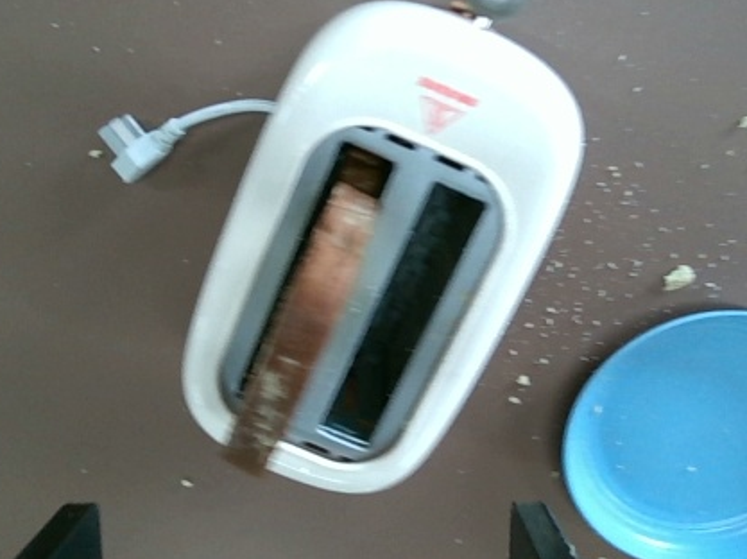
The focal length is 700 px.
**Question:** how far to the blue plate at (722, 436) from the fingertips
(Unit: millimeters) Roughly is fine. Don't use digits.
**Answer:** Four hundred fifteen millimetres

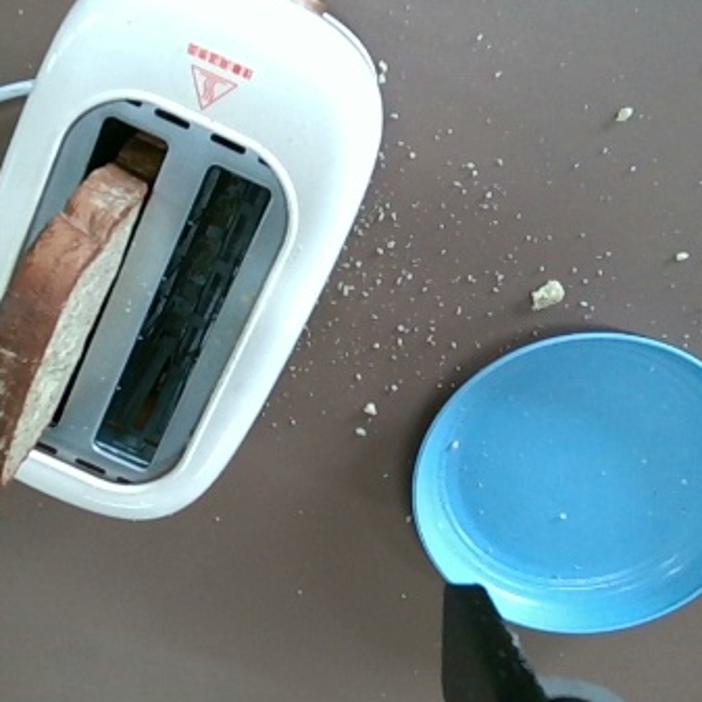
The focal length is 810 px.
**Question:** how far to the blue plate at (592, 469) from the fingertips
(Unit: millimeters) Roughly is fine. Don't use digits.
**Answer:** Three hundred eighty-two millimetres

